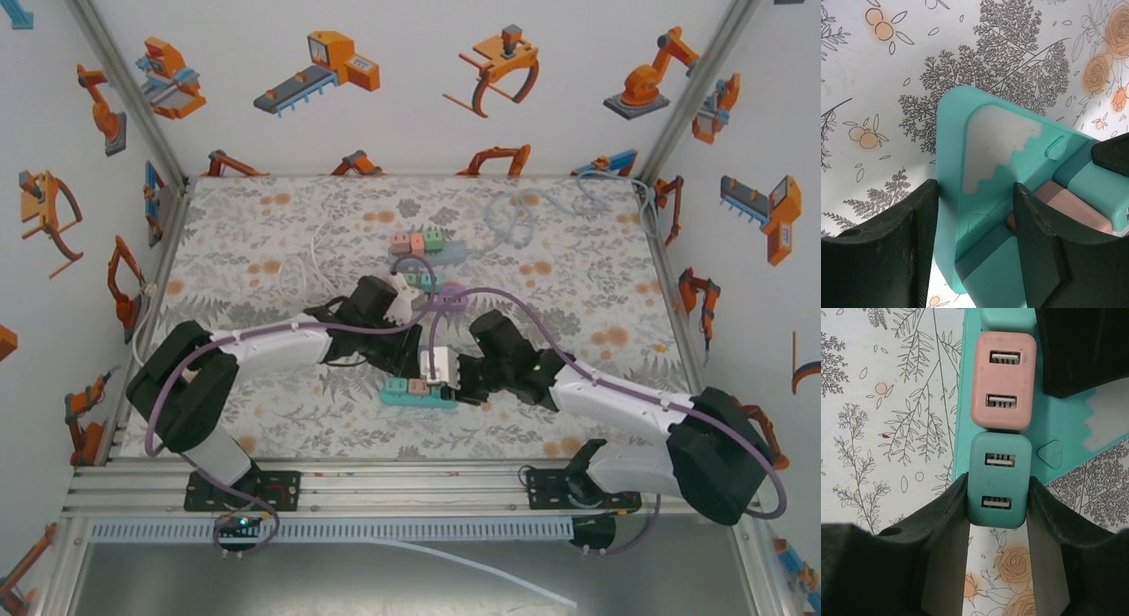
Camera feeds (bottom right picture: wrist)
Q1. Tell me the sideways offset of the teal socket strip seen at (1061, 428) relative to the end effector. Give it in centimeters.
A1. 3.5 to the right

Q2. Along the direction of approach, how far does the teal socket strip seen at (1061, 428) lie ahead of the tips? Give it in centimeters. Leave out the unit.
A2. 2.9

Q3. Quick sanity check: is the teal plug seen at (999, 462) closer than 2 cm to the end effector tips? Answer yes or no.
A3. no

